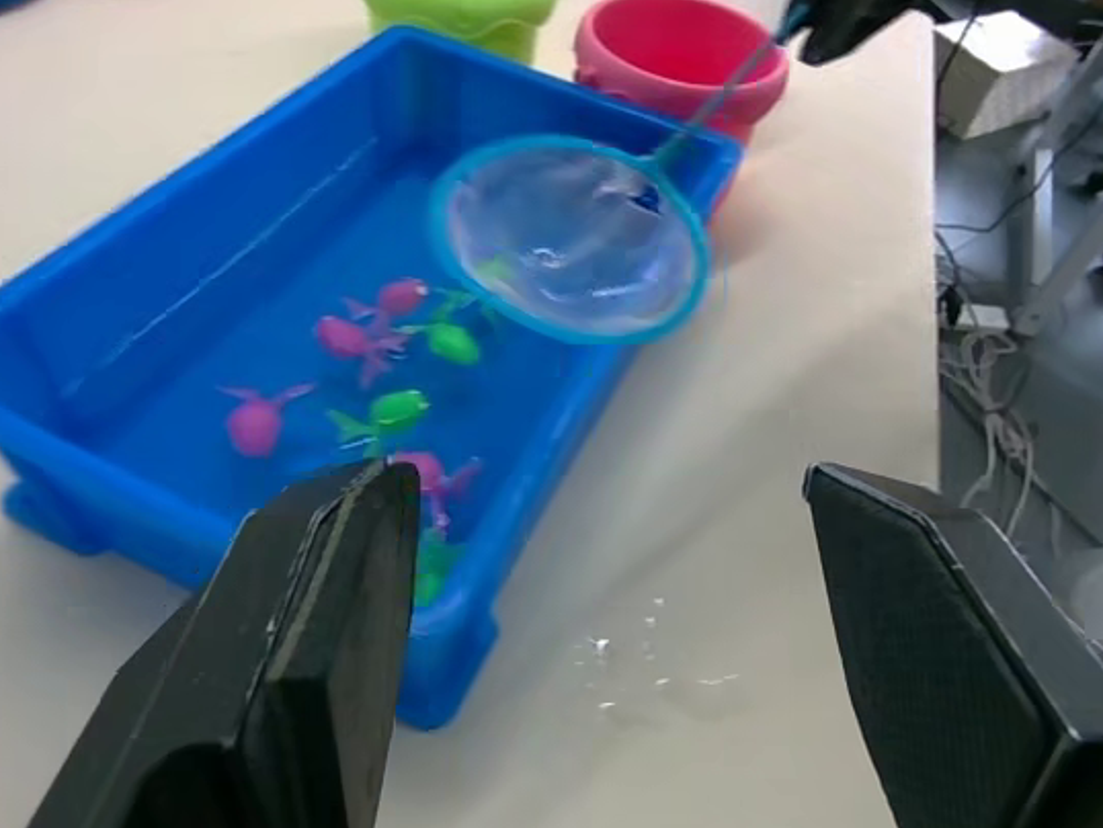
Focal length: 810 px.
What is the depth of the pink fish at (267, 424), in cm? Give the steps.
Physical size ~ 2.2 cm
Endpoints: (267, 399), (269, 454)
Size in pixels = sqrt((269 - 267)**2 + (454 - 399)**2) = 55 px
Distance from the camera = focal length * physical size / size in pixels = 810 * 2.2 / 55 = 32.4 cm
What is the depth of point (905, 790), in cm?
7.4
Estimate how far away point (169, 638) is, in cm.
6.1
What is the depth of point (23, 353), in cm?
26.2
